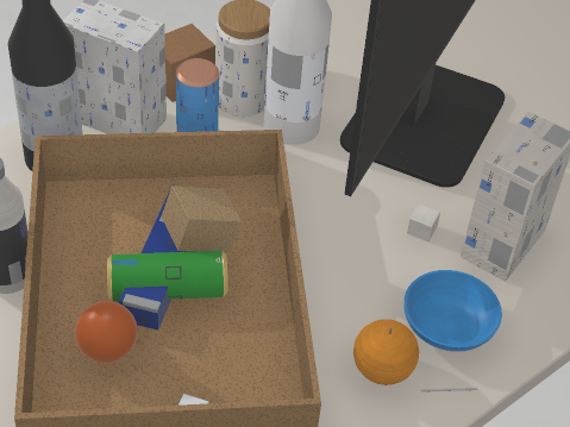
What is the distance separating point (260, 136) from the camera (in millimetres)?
1407

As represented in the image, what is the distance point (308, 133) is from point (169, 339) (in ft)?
1.208

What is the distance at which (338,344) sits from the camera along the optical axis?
1.286 meters

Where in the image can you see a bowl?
(452, 311)

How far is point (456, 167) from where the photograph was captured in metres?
1.478

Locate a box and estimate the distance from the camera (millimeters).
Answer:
(517, 194), 1267 millimeters

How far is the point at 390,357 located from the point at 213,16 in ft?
6.108

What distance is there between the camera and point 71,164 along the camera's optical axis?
4.629 feet

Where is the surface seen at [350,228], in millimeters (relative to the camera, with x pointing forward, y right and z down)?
(1407, 80, 19)

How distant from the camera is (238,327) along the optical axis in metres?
1.290

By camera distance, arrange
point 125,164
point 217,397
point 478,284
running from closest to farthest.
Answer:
point 217,397
point 478,284
point 125,164

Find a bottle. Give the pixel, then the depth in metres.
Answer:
(298, 46), 1.384 metres

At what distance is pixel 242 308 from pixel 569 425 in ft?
3.454

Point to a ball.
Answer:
[106, 332]

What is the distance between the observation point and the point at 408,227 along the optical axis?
4.586ft

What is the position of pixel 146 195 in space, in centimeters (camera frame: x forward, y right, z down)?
(142.1, -17.2, -2.2)

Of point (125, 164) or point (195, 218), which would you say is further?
point (125, 164)

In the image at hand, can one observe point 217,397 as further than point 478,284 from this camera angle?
No

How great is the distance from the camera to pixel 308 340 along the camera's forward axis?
1194 millimetres

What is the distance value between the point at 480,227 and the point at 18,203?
0.525 m

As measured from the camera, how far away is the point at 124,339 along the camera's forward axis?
3.972 ft
